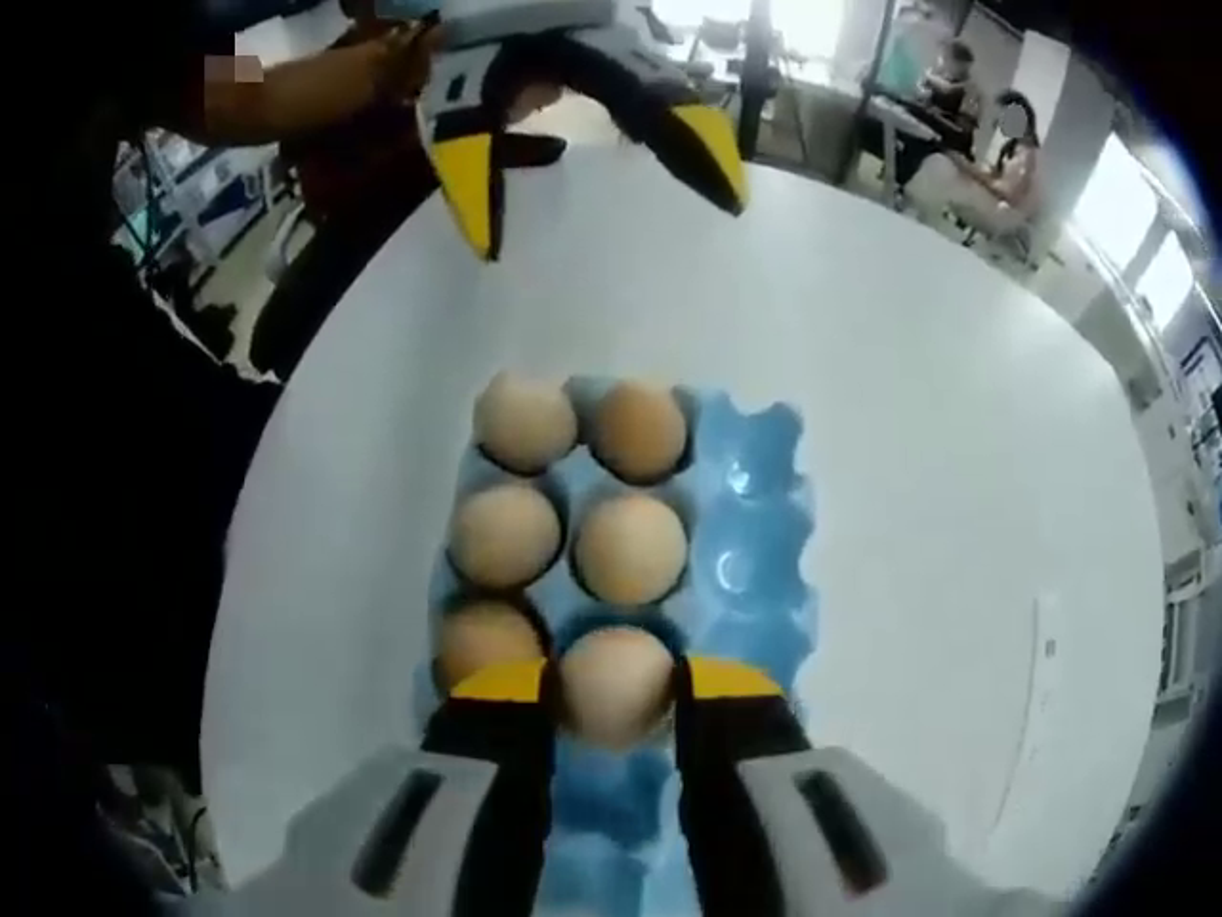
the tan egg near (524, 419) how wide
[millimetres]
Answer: 42mm.
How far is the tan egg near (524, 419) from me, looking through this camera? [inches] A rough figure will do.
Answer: 6in.
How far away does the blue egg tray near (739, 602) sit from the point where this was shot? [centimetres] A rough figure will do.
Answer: 14cm.
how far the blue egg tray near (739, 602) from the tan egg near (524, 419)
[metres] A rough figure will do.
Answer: 0.11m.
